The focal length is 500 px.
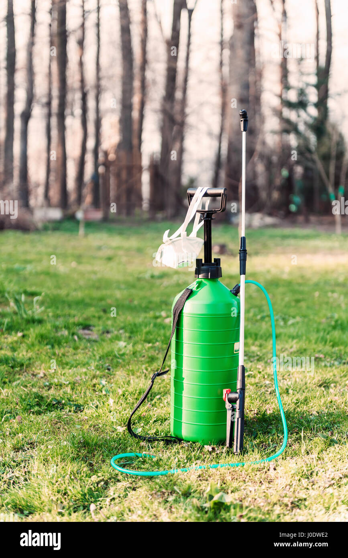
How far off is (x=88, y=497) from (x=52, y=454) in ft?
1.54

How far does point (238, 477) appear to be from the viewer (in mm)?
2680

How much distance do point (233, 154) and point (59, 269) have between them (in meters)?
11.3

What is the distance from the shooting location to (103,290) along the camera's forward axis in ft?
24.2

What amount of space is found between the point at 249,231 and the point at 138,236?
15.6 feet

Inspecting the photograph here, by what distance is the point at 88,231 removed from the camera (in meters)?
17.4

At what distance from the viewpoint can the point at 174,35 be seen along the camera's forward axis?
870 inches

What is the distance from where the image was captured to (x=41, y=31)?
21.8m

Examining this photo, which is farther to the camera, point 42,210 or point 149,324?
point 42,210

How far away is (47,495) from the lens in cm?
250

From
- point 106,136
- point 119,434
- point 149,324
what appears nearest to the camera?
point 119,434

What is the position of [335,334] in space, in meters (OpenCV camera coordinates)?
(1.71, 0.58, 5.32)

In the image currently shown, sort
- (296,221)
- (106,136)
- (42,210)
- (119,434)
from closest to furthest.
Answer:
(119,434) → (42,210) → (296,221) → (106,136)

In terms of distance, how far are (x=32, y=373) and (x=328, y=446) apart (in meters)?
2.39

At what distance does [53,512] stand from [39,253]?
924 centimetres

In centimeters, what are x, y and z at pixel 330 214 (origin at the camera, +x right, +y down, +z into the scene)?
(733, -301, 2362)

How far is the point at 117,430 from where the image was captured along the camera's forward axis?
125 inches

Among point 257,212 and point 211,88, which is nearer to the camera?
point 257,212

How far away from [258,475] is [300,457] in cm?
32

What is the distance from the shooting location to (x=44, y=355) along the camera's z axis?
4496 mm

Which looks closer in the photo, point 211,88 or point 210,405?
point 210,405

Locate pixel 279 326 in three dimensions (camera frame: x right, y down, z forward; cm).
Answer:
(121, 54, 577)

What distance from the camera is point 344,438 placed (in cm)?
312
